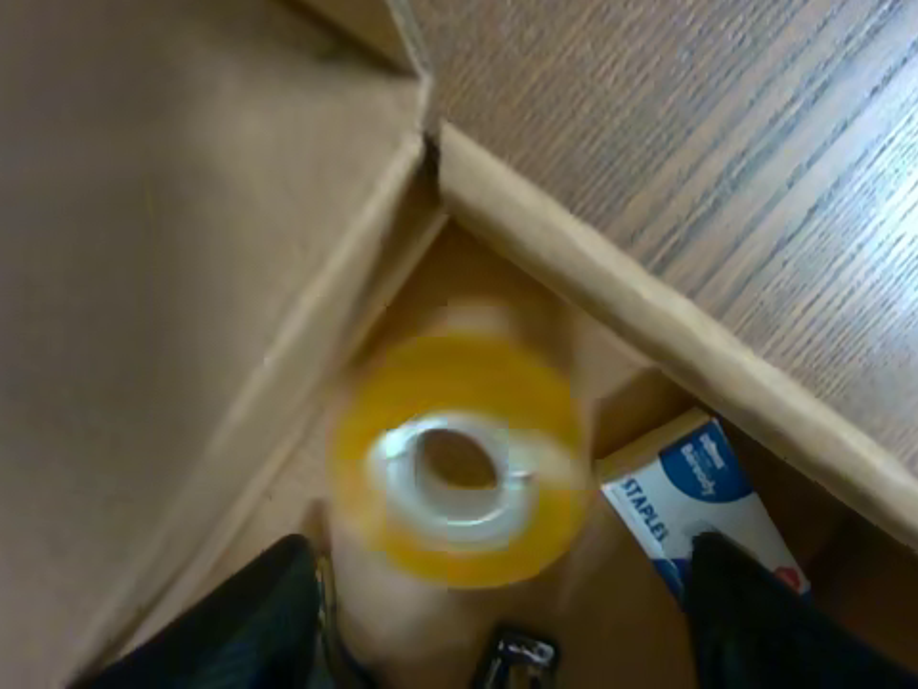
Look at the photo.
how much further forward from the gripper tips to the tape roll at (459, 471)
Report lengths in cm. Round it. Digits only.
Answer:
4
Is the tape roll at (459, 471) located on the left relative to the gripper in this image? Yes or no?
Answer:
Yes
